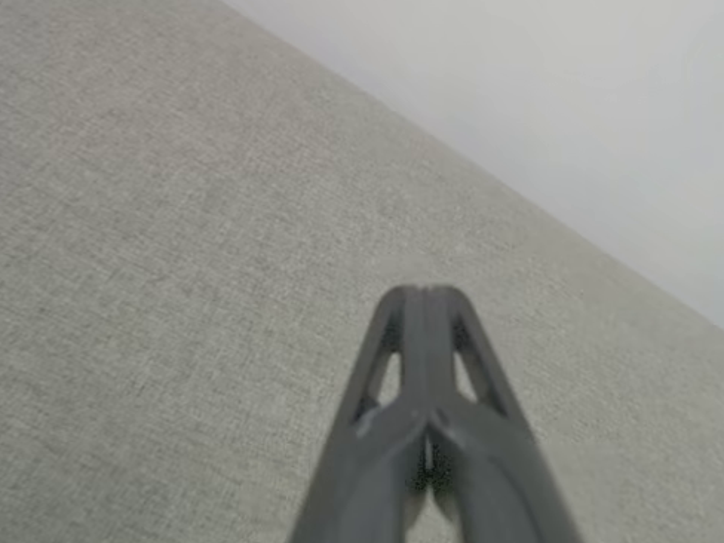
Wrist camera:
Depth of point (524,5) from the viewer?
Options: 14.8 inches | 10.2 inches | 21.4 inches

21.4 inches

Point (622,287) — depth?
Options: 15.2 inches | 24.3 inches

15.2 inches

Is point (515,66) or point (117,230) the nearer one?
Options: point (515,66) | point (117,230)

point (117,230)

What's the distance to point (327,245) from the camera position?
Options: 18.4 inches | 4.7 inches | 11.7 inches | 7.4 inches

11.7 inches

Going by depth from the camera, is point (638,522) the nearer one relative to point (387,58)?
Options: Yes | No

Yes

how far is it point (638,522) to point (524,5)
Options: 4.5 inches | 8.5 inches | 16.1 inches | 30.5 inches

16.1 inches

